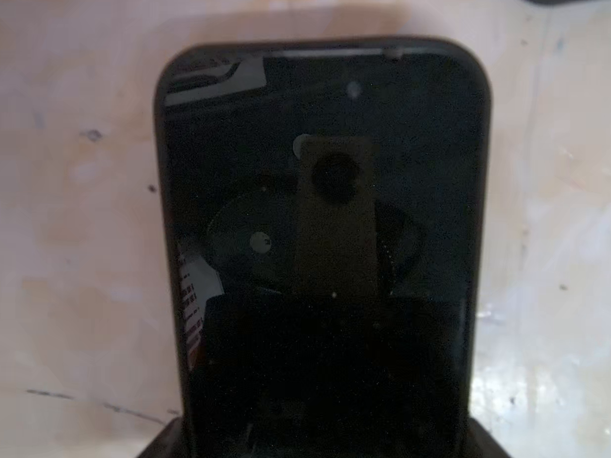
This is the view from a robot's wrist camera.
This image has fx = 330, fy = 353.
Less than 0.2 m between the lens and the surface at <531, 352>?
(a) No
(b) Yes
b
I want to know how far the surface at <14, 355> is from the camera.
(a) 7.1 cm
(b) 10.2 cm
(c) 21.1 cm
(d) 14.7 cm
b
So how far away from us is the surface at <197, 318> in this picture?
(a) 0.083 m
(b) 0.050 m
a
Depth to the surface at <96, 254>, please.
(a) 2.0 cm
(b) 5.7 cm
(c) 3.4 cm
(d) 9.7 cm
d
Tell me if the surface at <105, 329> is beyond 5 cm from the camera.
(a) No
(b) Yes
b
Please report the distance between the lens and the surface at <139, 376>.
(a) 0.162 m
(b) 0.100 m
b
